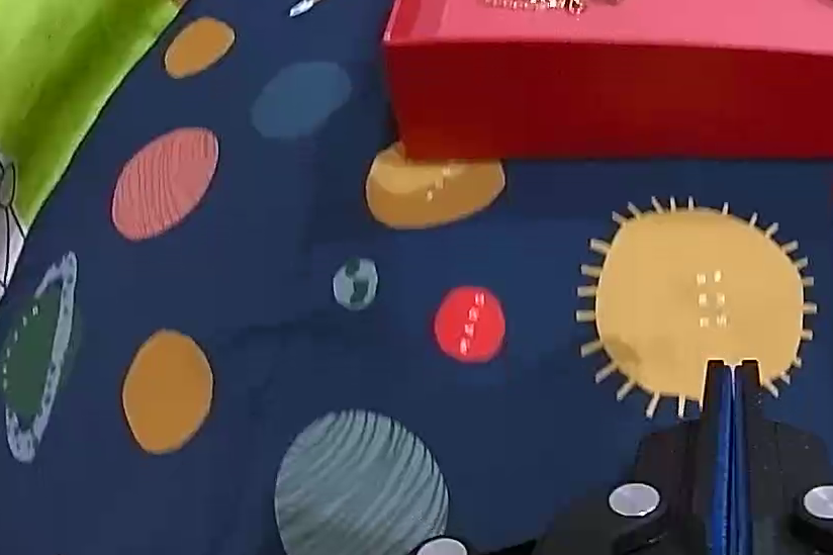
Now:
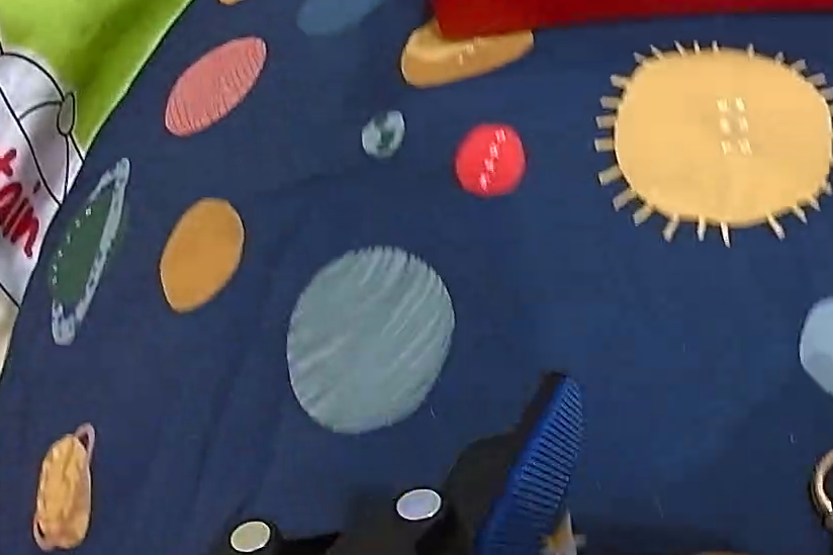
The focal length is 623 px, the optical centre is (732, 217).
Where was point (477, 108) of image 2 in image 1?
[453, 264]
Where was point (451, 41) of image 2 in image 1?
[417, 167]
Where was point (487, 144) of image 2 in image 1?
[466, 307]
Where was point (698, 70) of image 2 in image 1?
[675, 233]
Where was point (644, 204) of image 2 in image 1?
[626, 380]
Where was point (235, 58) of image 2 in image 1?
[185, 151]
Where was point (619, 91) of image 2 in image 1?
[599, 258]
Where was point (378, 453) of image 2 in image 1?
out of view
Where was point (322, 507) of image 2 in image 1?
out of view
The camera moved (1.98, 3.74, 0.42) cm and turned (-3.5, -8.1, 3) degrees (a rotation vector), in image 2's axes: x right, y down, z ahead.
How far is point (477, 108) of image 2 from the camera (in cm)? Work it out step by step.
In image 1: (453, 264)
Lens distortion: too large to triangulate
Estimated depth ≈ 17.1 cm
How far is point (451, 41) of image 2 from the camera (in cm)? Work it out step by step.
In image 1: (417, 167)
Lens distortion: too large to triangulate
Estimated depth ≈ 18.8 cm
